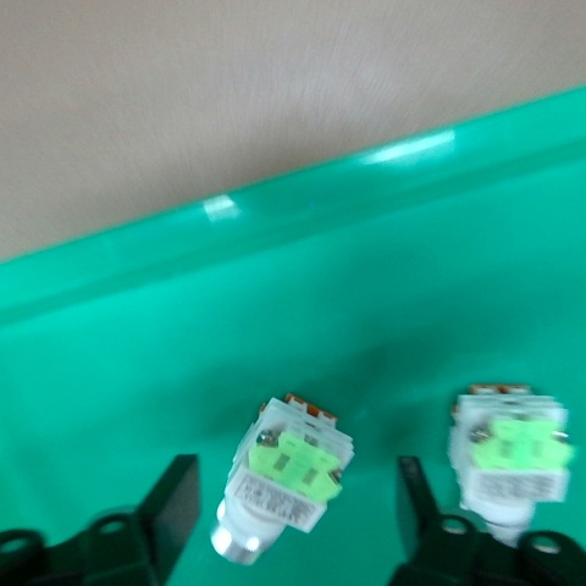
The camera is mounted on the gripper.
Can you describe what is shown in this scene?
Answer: Two small white electrical parts with bright lime-green pieces lie in a shiny green tray. The tray rests on a plain greyish-beige surface. Two black gripper fingers reach in from the bottom of the view.
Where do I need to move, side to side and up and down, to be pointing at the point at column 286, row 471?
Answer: 0.4cm to the left, 0.3cm up
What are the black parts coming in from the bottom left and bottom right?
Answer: They are the fingers of the gripper.
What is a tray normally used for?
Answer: A tray is used to hold or carry things and keep them together.
